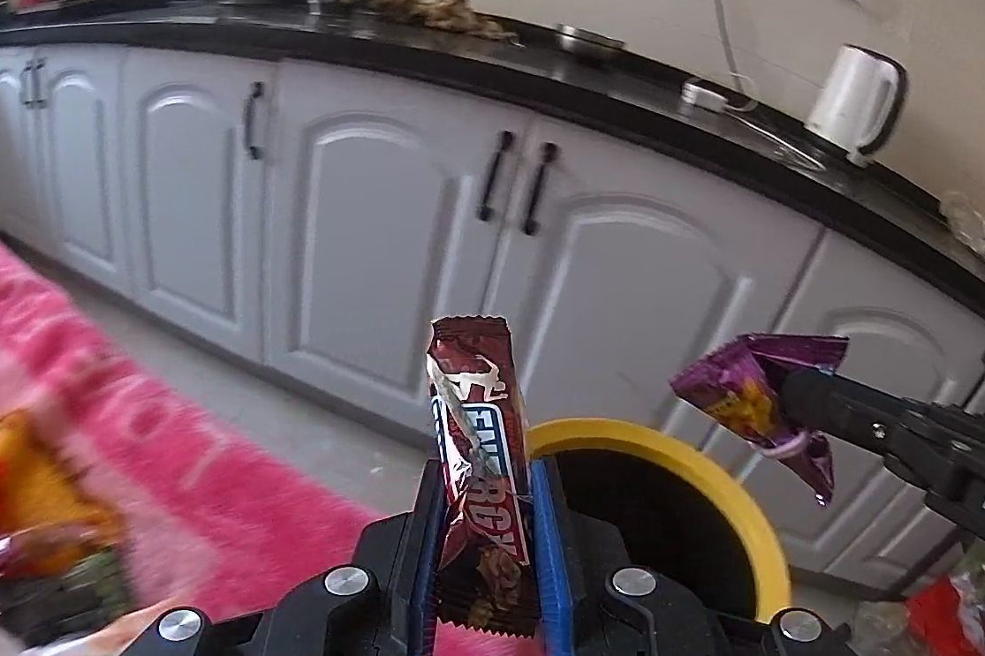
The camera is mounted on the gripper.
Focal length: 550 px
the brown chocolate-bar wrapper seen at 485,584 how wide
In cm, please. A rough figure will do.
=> 2 centimetres
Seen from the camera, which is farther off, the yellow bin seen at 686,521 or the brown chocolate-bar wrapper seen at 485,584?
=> the yellow bin
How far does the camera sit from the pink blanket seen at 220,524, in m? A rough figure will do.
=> 0.26 metres
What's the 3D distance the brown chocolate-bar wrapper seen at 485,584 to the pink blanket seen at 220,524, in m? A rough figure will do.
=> 0.22 metres
